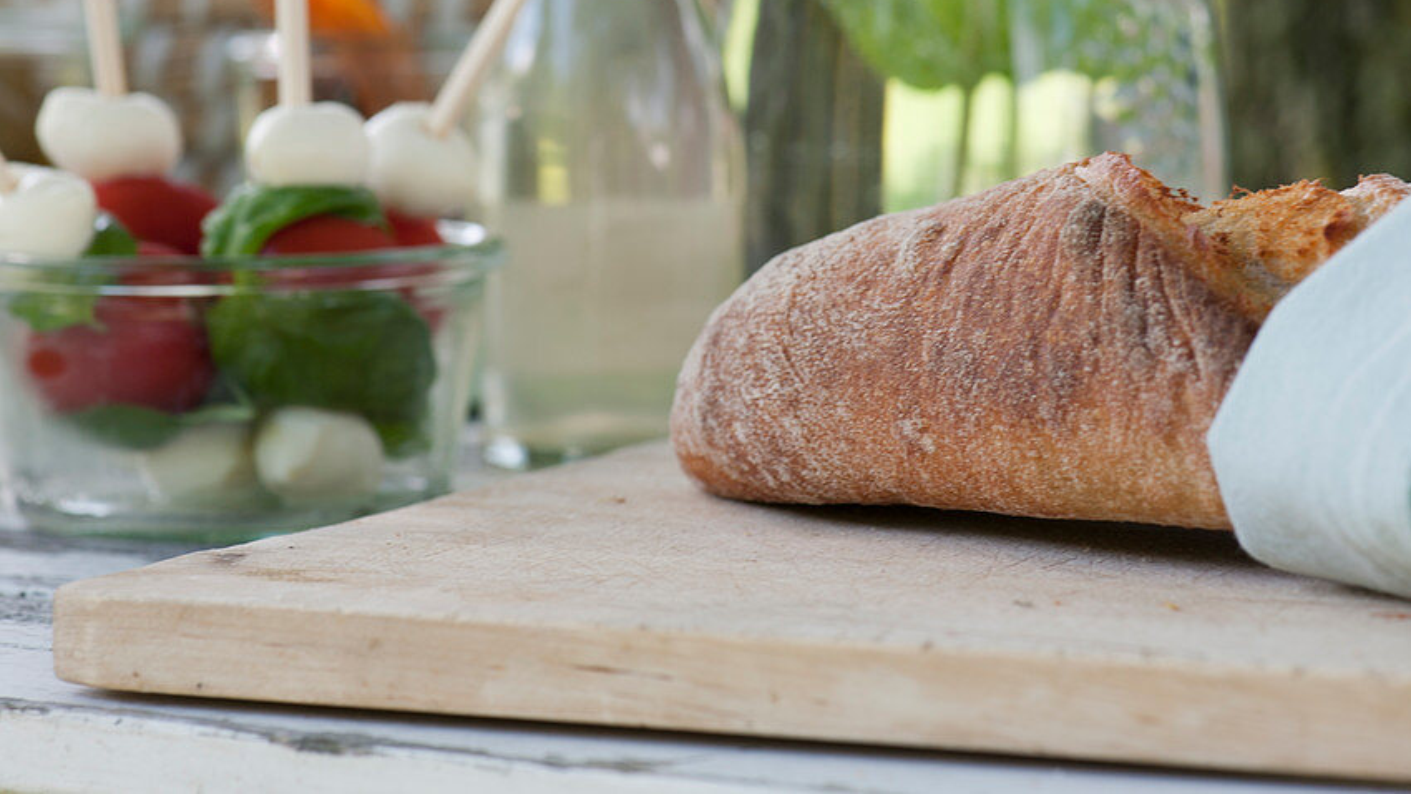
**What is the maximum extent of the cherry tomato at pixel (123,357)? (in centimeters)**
3.2 centimetres.

